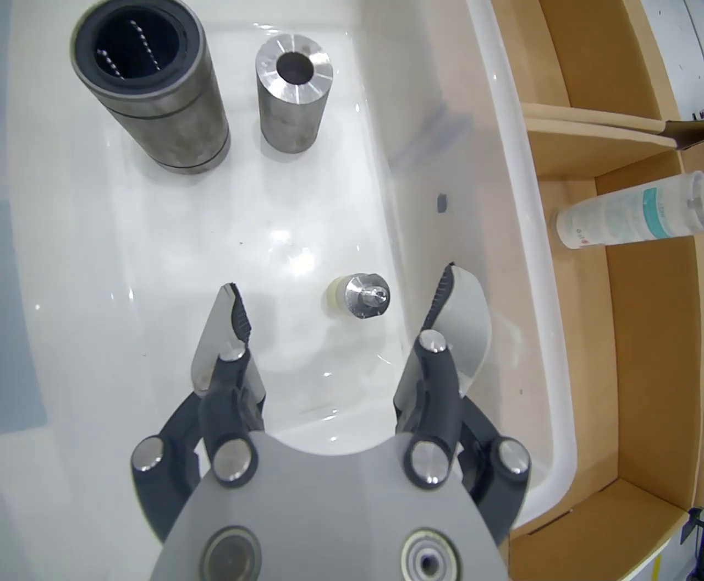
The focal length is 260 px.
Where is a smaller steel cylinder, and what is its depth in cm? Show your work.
Pixel: (295, 91)
Edges: (258, 95), (330, 90)
Size in pixels = sqrt((330 - 258)^2 + (95 - 90)^2) = 72 px
Physical size ≈ 3.8 cm
Distance = focal length * physical size / size in pixels = 260 * 3.8 / 72 = 13.7 cm
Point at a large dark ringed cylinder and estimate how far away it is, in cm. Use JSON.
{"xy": [152, 88], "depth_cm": 9.5}
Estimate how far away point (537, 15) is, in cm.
22.5
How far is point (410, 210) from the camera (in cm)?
16.9
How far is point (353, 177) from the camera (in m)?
0.185
